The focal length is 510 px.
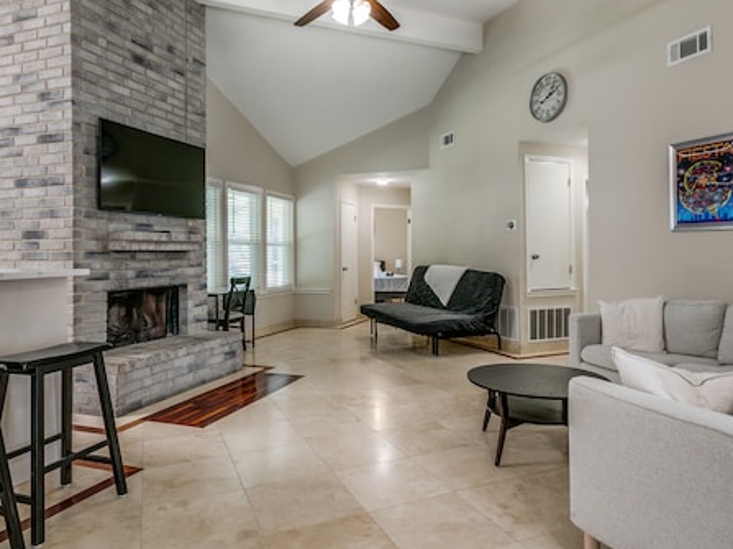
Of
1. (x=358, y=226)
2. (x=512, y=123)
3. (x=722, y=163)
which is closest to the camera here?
(x=722, y=163)

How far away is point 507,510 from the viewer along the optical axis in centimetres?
236

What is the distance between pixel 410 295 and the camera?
23.1 ft

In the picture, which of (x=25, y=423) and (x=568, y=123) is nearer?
(x=25, y=423)

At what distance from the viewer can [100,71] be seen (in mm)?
3857

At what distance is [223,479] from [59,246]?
85.8 inches

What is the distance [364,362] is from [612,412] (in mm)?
3853

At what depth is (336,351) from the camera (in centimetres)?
607

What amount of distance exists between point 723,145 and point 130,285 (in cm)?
453

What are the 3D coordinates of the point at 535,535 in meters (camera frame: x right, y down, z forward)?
(0.70, 1.08, 2.16)

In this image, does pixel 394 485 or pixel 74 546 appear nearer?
pixel 74 546

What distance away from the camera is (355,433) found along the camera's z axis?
11.0 ft

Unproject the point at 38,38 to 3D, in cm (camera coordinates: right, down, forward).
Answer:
(-242, -175, 370)

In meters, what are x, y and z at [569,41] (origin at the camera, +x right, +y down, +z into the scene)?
(1.96, -2.24, 4.79)

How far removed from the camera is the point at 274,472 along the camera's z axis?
2767 millimetres

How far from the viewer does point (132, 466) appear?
2883 millimetres

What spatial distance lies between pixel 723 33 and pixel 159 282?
4705 mm

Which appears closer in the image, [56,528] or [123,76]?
[56,528]

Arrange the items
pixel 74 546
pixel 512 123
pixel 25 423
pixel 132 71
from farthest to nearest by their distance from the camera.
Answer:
pixel 512 123 → pixel 132 71 → pixel 25 423 → pixel 74 546

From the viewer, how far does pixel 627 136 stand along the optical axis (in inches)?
167

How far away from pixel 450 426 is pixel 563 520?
122 cm

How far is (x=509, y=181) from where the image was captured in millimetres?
5679

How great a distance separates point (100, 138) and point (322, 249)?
14.4ft
